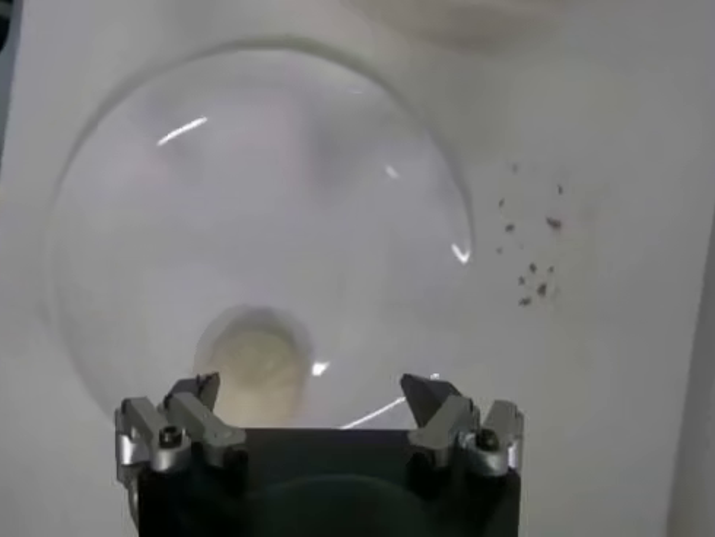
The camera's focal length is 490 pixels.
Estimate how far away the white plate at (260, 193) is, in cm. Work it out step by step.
Physical size ≈ 31.2 cm
Edges: (52, 220), (471, 251)
Apparent size = √((471 − 52)² + (251 − 220)²) = 420 px
Distance from the camera = focal length × physical size / apparent size = 490 × 31.2 / 420 = 36.4 cm
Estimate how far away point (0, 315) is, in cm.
35.6
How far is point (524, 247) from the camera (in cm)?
40.1
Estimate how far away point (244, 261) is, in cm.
37.2
